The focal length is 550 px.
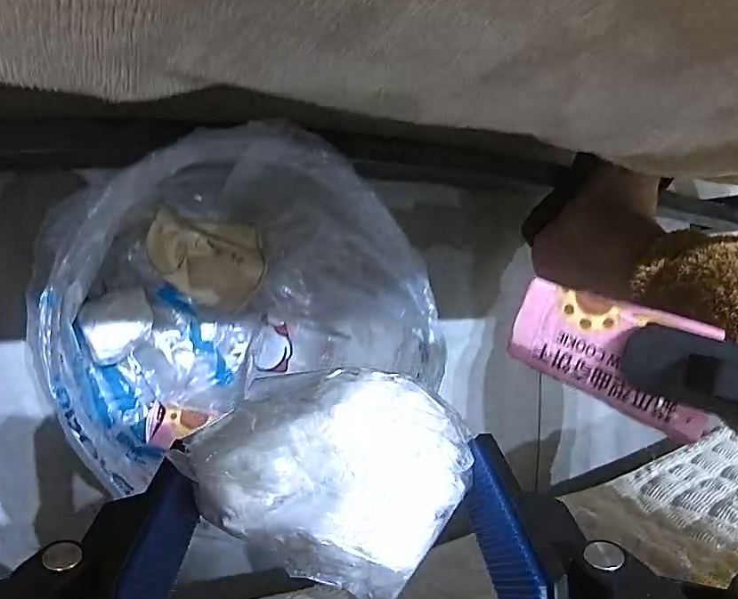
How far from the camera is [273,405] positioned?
10.3 cm

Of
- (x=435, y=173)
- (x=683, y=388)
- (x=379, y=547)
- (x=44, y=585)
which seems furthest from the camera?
(x=435, y=173)

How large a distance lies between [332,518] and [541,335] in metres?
0.083

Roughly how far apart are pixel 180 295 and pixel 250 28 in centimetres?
32.1

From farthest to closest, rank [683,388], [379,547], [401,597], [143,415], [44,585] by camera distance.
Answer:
[143,415] → [401,597] → [683,388] → [379,547] → [44,585]

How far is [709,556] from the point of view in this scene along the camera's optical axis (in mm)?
369

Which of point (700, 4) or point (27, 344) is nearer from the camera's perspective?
point (700, 4)

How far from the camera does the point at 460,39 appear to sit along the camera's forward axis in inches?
4.85

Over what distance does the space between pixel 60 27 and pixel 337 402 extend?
0.321 feet

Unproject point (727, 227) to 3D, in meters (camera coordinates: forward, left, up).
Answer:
(0.700, -0.543, 0.112)

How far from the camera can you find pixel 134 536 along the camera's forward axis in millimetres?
79

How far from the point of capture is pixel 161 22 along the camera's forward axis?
0.336 feet

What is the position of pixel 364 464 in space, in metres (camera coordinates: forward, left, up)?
(0.096, 0.001, -0.029)

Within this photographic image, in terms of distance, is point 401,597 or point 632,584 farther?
point 401,597

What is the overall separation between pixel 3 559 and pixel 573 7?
515 millimetres

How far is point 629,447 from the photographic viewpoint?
0.695 meters

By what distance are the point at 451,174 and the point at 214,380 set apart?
281 millimetres

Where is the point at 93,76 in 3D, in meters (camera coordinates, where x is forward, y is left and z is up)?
(0.121, 0.070, 0.058)

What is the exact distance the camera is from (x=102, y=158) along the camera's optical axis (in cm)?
32.2

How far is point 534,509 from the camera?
0.298 feet

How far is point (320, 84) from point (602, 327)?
0.343 feet

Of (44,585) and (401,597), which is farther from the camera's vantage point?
(401,597)

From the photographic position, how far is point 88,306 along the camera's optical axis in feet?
1.201
